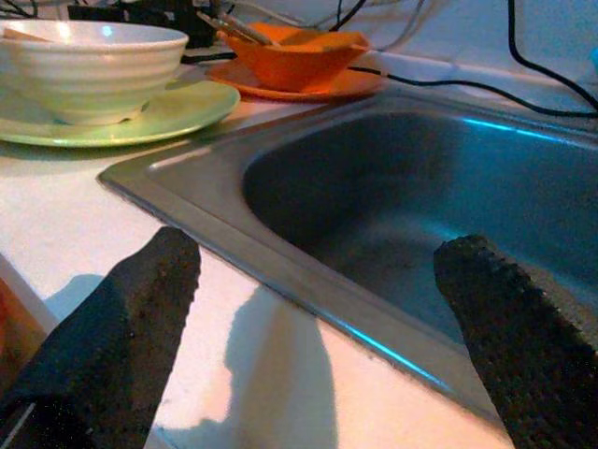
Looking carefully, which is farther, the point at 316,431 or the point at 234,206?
the point at 234,206

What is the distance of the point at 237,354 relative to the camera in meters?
0.129

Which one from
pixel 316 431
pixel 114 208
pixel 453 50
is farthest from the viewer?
pixel 453 50

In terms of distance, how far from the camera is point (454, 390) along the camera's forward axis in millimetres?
118

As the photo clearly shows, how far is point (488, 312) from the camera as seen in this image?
0.079 metres

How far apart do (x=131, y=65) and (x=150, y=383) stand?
9.90 inches

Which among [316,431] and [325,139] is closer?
[316,431]

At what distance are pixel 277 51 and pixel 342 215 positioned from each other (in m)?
0.192

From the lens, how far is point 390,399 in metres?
0.116

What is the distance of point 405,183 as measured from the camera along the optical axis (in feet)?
1.553

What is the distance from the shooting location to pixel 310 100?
42.2cm

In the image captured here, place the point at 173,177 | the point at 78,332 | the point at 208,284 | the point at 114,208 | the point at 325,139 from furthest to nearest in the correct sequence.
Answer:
the point at 325,139, the point at 173,177, the point at 114,208, the point at 208,284, the point at 78,332

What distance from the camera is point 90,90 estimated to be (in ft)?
0.864

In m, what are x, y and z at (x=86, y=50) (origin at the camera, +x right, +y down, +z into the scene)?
(-0.134, -0.108, 0.238)

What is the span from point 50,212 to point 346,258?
318 millimetres

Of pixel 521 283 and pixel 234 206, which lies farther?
pixel 234 206

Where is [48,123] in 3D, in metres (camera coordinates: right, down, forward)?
(-0.195, -0.075, 0.292)

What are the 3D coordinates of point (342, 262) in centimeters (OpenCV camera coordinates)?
(5.4, 5.0, 44.3)

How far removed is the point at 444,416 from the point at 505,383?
0.146 ft

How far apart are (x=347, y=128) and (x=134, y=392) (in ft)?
1.190

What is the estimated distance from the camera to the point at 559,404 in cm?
6.2

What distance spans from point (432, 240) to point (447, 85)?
0.707 feet

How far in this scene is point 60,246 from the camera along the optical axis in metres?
0.176
